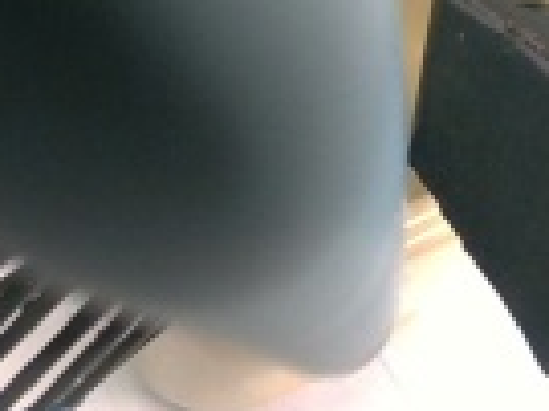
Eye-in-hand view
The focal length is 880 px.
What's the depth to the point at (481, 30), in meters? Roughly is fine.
0.10 meters
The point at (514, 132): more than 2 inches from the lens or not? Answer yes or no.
yes
